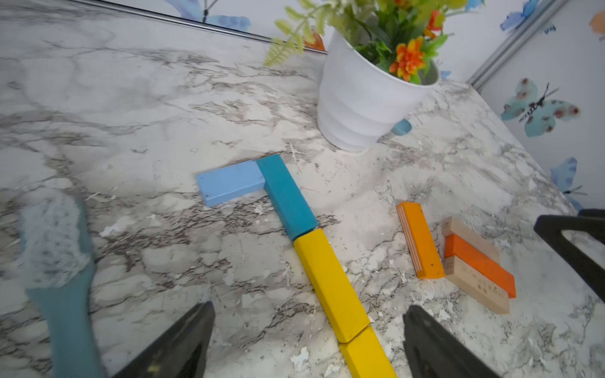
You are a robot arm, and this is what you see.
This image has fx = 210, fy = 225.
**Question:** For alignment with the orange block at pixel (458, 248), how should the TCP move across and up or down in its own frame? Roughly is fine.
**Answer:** 7 in to the right / 3 in down

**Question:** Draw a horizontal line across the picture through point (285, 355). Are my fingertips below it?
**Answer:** no

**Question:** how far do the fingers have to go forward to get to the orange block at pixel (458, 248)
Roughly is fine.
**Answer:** 6 in

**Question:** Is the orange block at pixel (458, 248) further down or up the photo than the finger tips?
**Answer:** up

